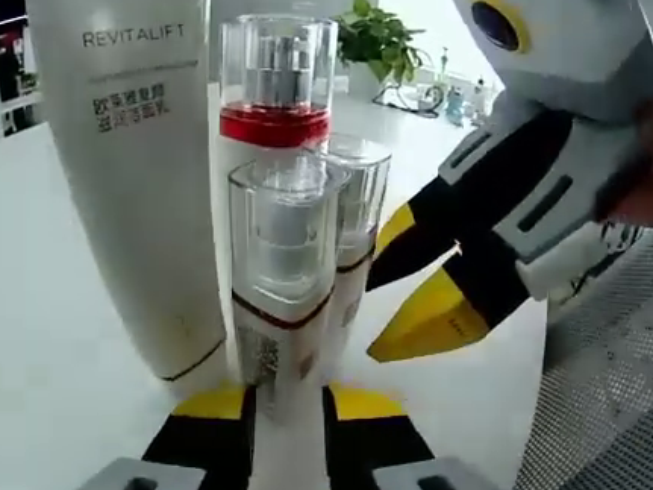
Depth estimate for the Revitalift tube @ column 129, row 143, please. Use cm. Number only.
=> 6.7
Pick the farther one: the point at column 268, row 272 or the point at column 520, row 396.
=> point at column 520, row 396
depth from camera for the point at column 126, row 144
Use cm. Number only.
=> 6.6
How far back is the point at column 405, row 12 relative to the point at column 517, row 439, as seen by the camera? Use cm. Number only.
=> 176.8
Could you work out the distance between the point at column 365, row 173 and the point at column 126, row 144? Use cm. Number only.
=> 7.3
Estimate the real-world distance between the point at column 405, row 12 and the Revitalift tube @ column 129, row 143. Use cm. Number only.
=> 260.2
